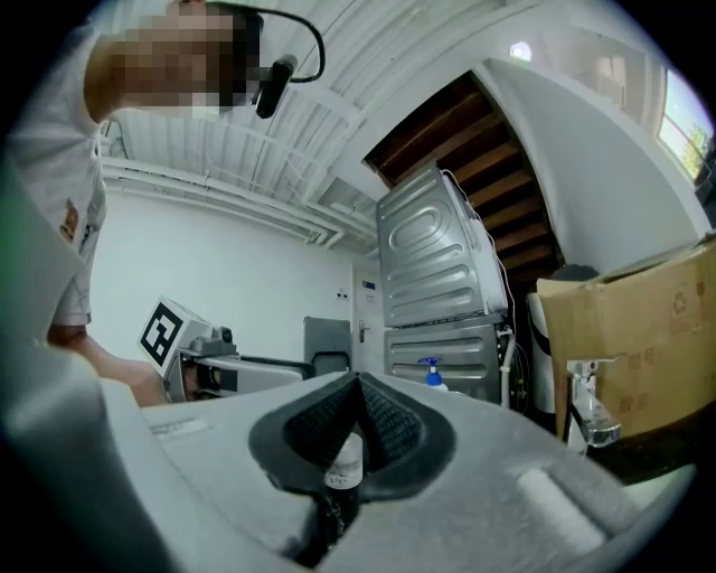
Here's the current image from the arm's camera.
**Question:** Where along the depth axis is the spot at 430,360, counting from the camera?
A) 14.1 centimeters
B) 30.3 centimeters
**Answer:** B

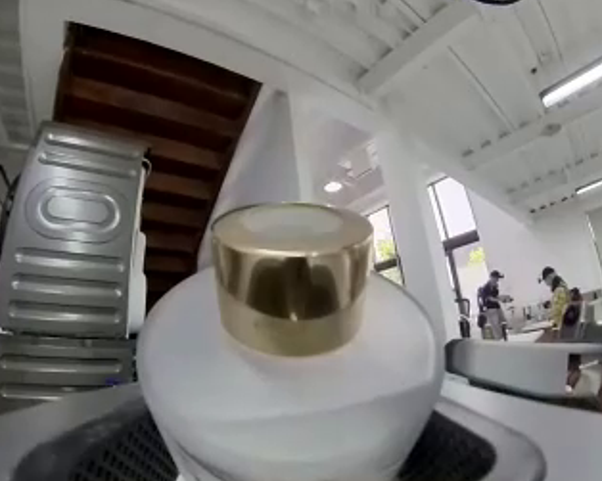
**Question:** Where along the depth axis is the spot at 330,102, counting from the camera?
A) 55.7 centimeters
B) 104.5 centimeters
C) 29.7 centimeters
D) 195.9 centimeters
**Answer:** D

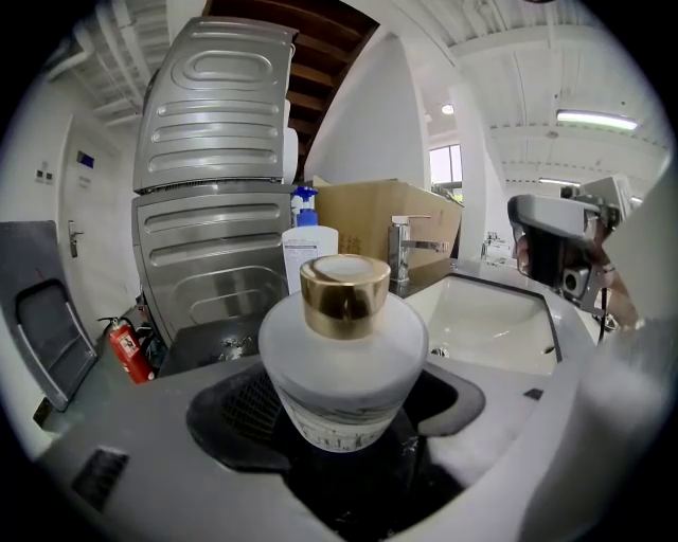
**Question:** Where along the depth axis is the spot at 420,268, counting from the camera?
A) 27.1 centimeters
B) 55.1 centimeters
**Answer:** B

